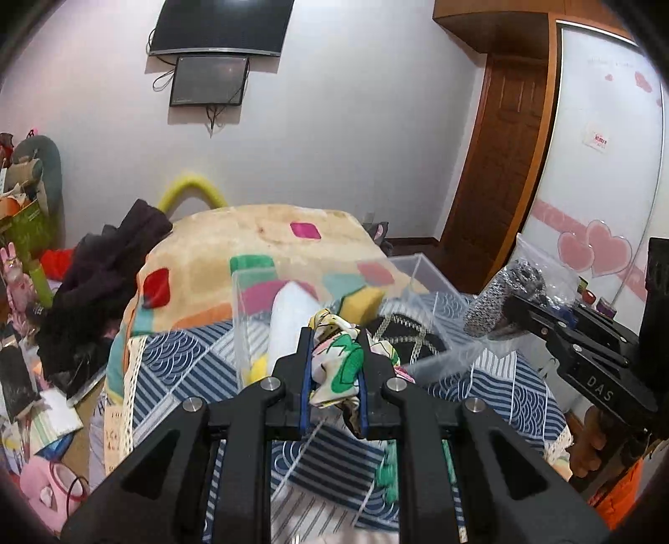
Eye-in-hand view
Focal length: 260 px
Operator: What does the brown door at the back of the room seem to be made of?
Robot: It seems to be made of wood.
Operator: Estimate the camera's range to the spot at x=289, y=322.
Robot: Roughly 22.4 centimeters.
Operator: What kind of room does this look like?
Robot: It looks like a cluttered bedroom.
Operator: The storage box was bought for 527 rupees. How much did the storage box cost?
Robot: The storage box cost 527 rupees.
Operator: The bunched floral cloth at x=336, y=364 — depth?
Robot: Roughly 9.6 centimeters.
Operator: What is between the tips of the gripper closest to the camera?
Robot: A bunched, colourful patterned cloth
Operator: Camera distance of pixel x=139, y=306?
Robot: Roughly 43.8 centimeters.
